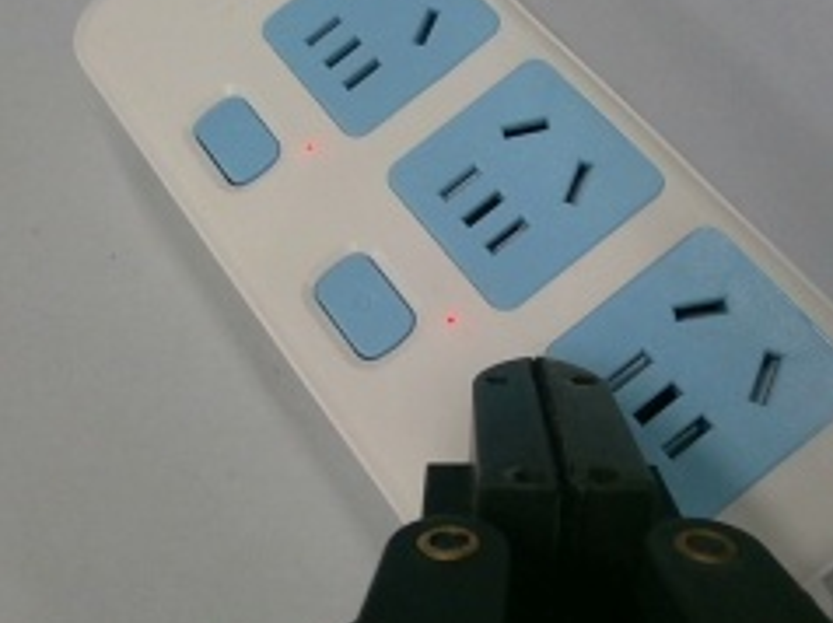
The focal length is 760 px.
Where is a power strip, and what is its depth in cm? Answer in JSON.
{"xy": [446, 211], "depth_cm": 12.6}
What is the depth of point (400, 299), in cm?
12.4
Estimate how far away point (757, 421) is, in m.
0.108
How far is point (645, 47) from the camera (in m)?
0.160
